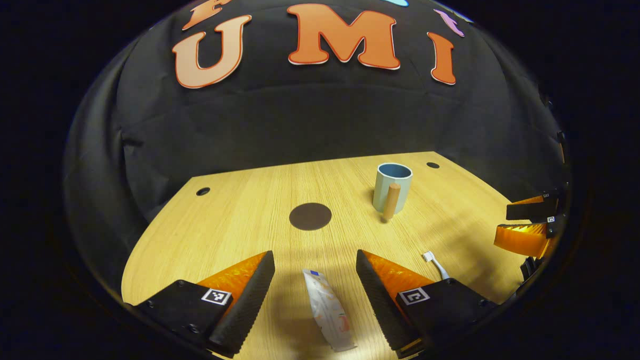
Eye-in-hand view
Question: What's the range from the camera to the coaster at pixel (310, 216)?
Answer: 315 millimeters.

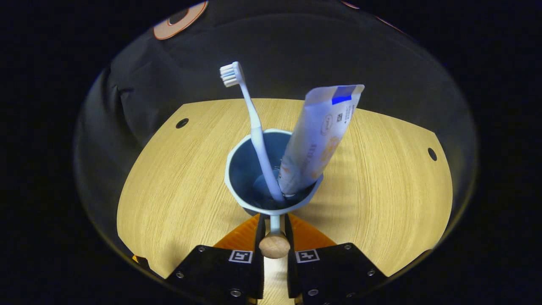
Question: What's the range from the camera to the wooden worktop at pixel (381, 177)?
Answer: 186 millimeters.

